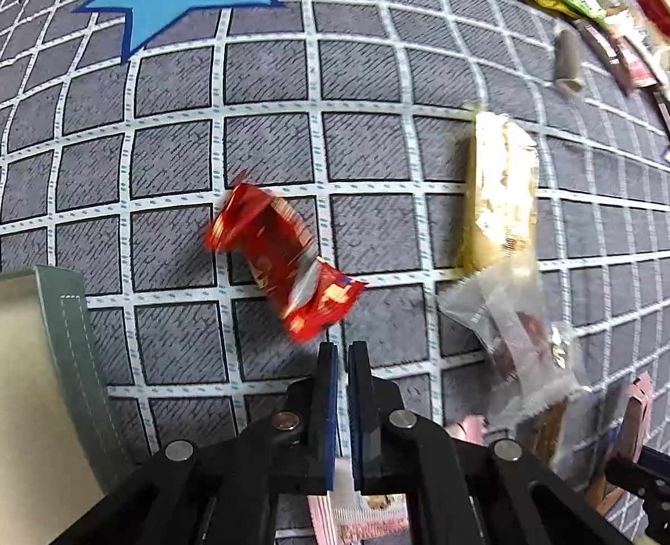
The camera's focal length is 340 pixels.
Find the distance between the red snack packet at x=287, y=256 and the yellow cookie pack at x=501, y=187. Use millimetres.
90
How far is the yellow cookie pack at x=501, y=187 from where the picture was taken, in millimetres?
125
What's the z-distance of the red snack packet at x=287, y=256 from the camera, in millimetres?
112
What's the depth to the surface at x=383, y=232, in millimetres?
121
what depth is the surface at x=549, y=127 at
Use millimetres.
137
